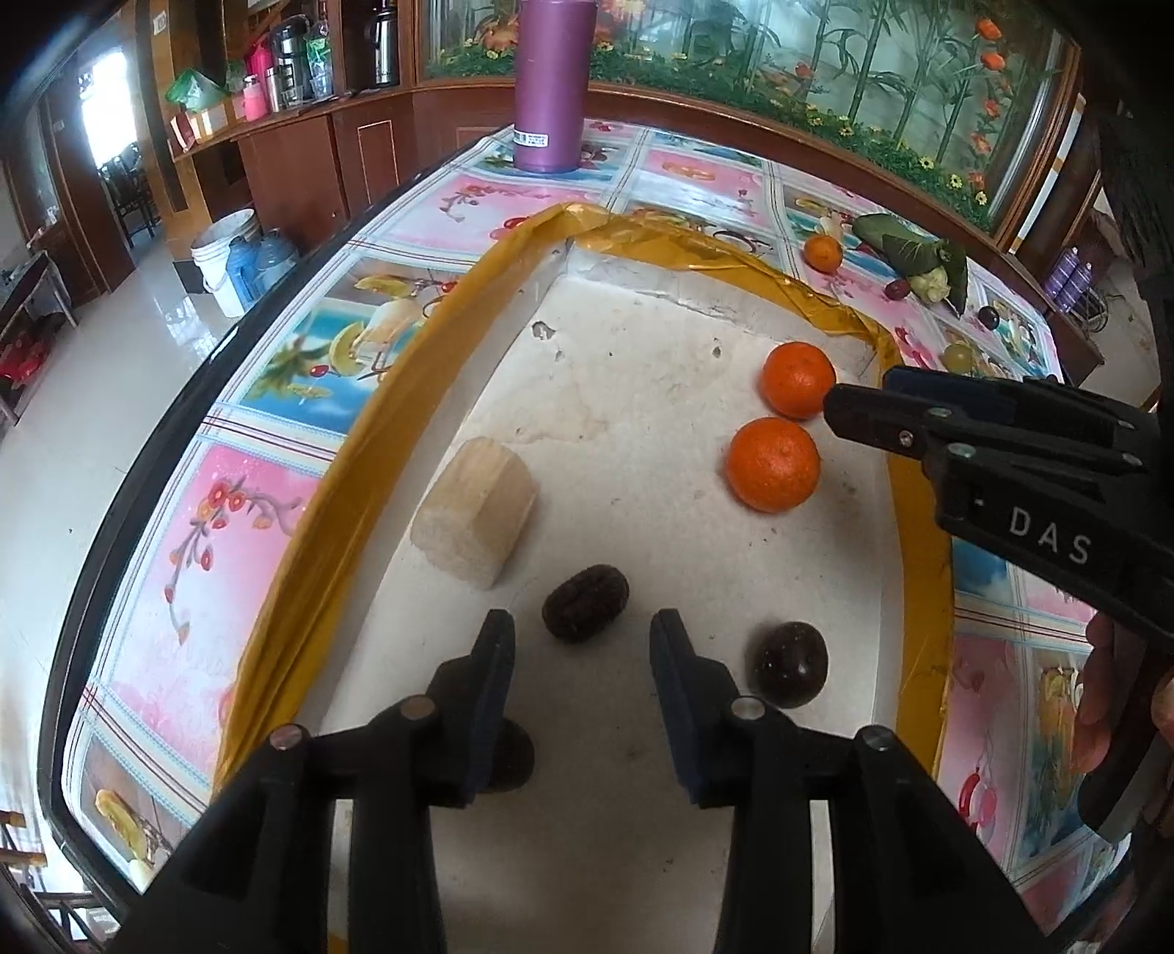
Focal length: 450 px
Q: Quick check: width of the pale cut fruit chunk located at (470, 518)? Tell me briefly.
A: Somewhere near 2.8 cm.
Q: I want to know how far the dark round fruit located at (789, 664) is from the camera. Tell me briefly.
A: The depth is 11.5 cm.
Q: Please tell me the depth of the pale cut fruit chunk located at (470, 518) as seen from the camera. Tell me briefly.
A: The depth is 11.7 cm.
